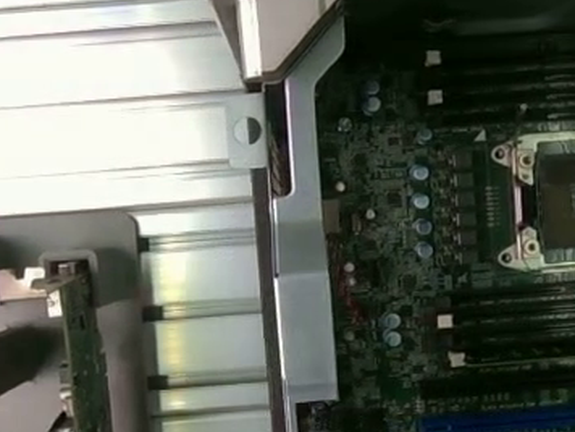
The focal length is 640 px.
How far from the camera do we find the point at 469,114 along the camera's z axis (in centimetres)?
34.0

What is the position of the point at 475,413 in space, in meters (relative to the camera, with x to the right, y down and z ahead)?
(0.103, 0.108, 0.339)

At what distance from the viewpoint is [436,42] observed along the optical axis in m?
0.337

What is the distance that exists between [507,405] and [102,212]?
24.9 centimetres

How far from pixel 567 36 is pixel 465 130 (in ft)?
0.243

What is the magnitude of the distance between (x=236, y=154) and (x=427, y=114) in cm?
16.3

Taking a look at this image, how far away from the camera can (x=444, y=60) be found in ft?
1.101

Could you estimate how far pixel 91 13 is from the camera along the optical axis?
366 mm

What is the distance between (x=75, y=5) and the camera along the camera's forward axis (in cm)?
36.7

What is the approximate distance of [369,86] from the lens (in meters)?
0.338

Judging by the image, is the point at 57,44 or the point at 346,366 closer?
the point at 346,366

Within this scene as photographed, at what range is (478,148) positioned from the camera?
34.1 centimetres

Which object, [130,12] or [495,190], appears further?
[130,12]

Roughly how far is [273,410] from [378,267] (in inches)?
3.91

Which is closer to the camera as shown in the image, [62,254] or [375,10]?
[375,10]

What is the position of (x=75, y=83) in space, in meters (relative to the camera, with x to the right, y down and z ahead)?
(-0.120, -0.075, 0.367)

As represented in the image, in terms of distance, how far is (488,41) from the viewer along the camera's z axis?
1.110ft
